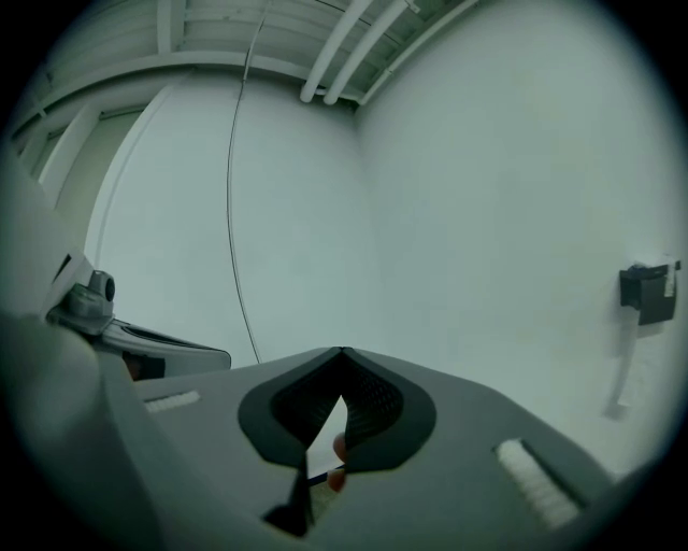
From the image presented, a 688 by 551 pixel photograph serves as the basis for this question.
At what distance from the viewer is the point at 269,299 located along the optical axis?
25.20 inches

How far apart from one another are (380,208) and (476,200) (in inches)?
21.31

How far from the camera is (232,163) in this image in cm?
61.8

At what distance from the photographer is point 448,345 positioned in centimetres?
58.4

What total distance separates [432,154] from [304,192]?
656 millimetres

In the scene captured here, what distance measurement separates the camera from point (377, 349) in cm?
86.9

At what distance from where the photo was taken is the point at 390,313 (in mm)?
882

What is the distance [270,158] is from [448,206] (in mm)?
897

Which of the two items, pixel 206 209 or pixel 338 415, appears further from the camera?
pixel 338 415

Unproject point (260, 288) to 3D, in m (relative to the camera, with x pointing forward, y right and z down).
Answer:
(0.630, -0.347, 0.070)

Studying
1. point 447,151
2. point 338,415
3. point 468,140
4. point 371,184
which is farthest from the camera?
point 371,184

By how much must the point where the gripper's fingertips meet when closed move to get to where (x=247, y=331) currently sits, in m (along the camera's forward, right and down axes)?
(0.470, -0.381, 0.187)

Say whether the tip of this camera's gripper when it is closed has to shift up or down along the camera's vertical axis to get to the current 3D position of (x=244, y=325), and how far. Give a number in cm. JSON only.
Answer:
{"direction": "down", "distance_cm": 16.1}

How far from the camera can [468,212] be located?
0.508 metres

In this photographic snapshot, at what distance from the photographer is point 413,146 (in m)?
0.676

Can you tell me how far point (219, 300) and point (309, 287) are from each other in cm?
38.1

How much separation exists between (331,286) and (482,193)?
74.8 centimetres

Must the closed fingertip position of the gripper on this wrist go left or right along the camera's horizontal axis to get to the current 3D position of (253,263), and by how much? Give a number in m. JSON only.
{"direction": "left", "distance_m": 0.375}

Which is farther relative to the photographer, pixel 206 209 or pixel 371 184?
pixel 371 184

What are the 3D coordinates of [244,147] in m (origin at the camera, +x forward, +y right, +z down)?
(0.649, -0.523, -0.652)

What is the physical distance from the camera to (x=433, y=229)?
0.644m

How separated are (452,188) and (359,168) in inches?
27.24

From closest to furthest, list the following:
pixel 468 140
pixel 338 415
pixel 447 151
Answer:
1. pixel 468 140
2. pixel 447 151
3. pixel 338 415

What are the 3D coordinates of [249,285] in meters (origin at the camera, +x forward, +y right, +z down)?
(0.611, -0.386, 0.055)

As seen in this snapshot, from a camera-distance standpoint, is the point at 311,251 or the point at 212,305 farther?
the point at 311,251

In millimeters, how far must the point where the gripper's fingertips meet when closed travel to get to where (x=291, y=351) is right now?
655

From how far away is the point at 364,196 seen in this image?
3.265 feet
